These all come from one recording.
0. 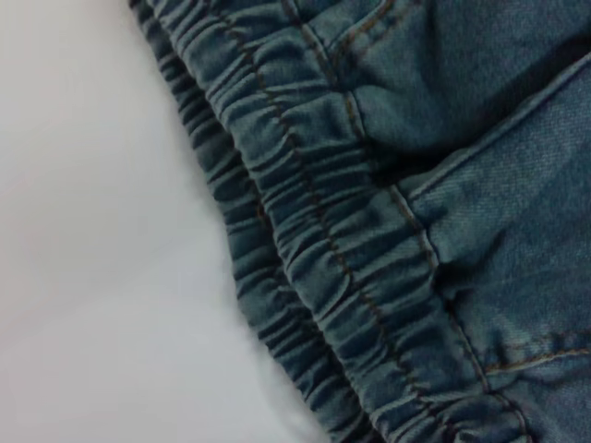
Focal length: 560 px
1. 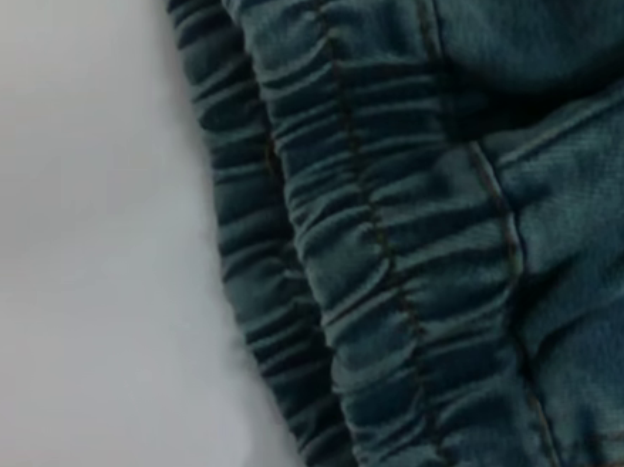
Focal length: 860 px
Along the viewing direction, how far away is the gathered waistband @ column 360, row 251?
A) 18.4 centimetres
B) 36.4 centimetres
A)
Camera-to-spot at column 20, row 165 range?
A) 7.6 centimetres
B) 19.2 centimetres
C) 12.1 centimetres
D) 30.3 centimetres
B)
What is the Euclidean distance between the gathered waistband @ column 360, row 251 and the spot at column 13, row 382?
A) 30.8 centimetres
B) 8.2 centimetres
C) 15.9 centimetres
B)
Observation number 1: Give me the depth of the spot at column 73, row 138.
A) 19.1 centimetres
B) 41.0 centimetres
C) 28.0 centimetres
A)
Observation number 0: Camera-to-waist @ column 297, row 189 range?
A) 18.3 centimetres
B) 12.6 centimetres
A)
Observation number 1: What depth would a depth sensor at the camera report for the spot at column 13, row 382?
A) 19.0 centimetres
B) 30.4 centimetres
A)
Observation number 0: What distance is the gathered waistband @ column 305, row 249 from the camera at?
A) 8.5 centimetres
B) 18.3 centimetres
B)
